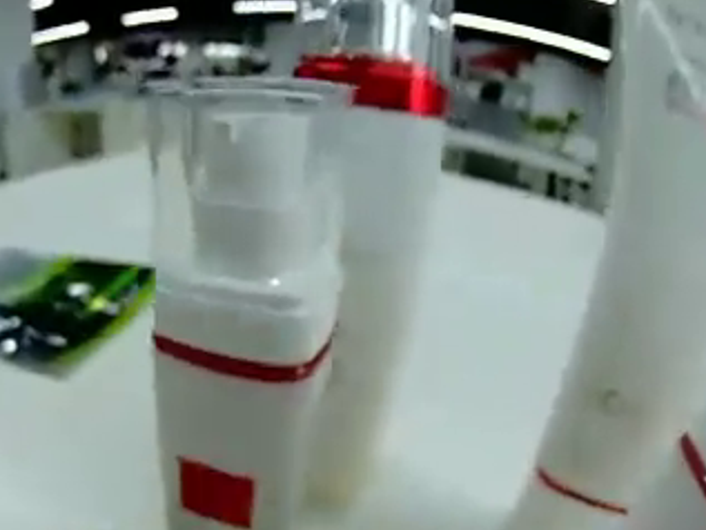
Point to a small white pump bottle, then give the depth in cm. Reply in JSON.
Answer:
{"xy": [241, 417], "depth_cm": 6.5}

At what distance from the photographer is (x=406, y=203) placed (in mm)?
108

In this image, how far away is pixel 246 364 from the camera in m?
0.062

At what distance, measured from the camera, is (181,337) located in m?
0.062

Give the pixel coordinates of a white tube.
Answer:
[658,252]

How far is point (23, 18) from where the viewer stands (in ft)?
10.348

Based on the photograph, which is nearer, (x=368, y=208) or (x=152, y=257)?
(x=368, y=208)

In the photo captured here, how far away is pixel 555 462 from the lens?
12.0 centimetres

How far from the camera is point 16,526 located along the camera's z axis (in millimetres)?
99

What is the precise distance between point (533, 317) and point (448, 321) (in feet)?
0.250

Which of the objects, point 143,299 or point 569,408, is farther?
point 143,299

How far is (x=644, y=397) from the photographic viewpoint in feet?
0.334

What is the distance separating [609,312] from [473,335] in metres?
0.168

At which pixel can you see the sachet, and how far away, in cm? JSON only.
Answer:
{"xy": [34, 299], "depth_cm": 23.2}

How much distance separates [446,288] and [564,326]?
0.297 ft

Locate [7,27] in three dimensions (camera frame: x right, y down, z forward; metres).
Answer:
(-2.851, -2.332, 3.034)

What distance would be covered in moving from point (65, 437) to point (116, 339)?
74 mm

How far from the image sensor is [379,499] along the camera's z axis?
5.73 inches

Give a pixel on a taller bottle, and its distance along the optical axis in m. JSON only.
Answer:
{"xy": [375, 228], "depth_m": 0.106}

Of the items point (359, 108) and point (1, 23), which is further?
point (1, 23)

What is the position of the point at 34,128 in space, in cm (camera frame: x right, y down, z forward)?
(-221.5, -110.7, 278.3)
